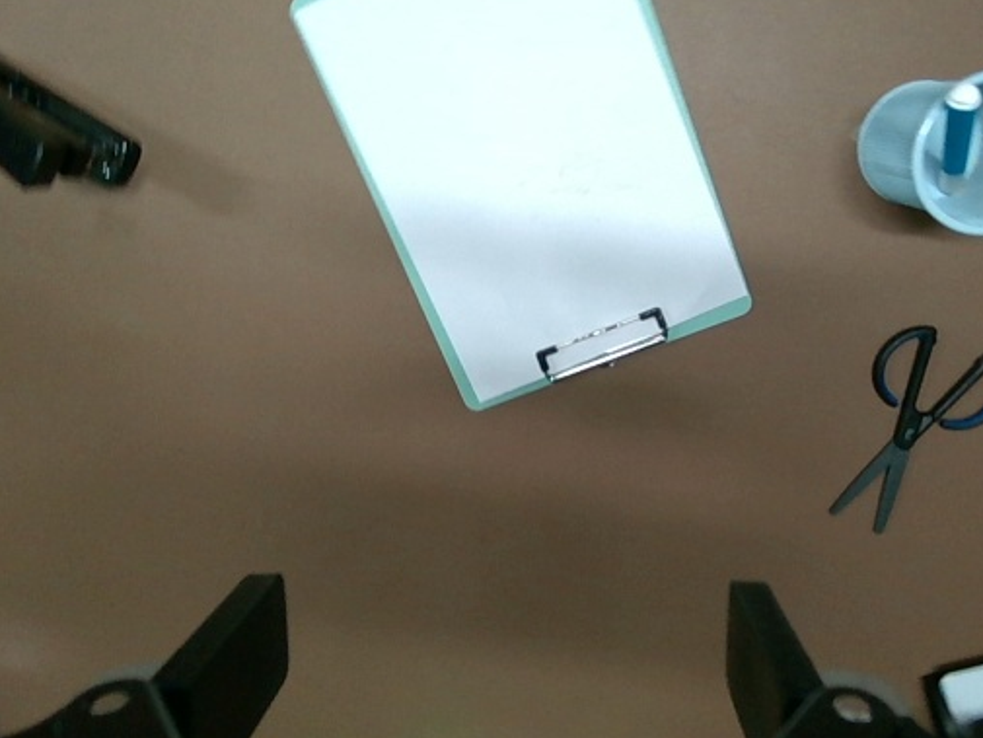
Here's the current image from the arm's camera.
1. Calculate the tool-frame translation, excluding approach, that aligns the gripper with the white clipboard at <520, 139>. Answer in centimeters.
left: 1.5 centimeters; up: 14.4 centimeters
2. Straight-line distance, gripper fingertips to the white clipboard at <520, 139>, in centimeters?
39.5 centimeters
